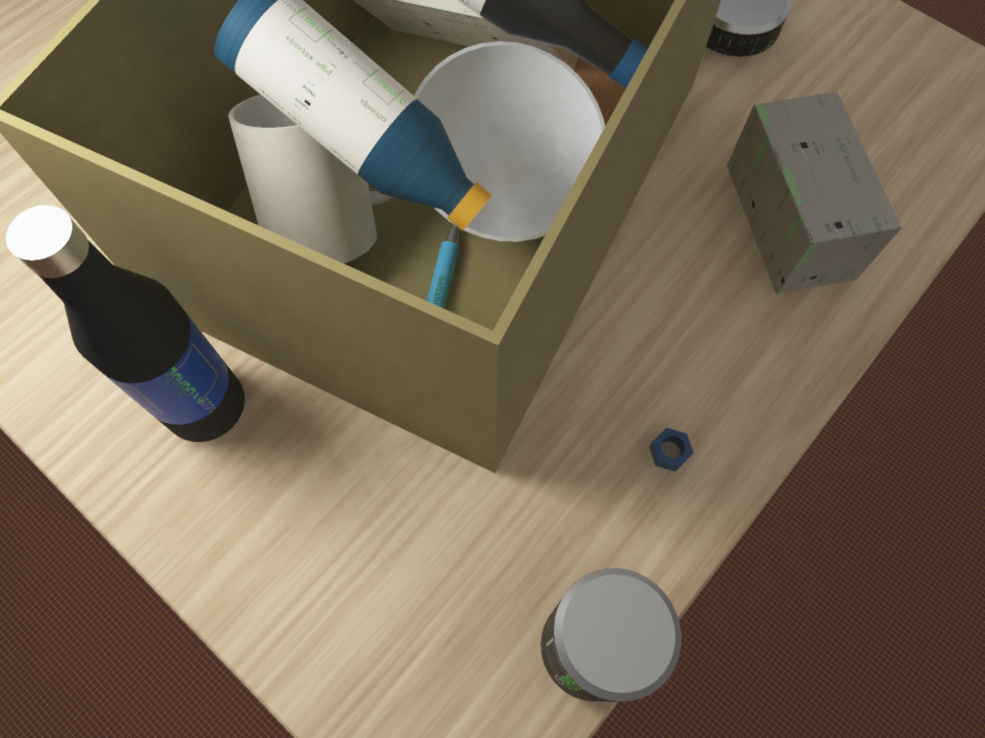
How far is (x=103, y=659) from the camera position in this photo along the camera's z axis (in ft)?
4.297

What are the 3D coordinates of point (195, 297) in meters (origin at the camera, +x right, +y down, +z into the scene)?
(-0.199, -0.048, 0.527)

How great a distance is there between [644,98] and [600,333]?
19.9 centimetres

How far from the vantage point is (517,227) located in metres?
0.591

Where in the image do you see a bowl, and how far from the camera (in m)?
(514, 132), 0.612 m

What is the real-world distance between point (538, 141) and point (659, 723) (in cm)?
103.1

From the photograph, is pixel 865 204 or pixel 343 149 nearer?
pixel 343 149

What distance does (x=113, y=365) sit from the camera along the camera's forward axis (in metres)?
0.440

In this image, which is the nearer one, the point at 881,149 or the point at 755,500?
the point at 755,500

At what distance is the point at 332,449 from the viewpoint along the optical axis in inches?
22.34

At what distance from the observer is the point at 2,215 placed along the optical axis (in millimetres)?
644

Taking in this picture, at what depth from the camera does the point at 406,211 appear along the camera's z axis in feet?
2.110

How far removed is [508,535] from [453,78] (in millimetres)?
337

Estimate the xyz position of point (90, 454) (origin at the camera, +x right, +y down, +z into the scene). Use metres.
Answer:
(-0.289, 0.061, 0.565)

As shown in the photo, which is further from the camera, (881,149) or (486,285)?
(881,149)

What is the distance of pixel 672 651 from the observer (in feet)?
1.310

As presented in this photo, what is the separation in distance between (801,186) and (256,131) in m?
0.383

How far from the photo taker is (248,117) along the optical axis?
56.3cm
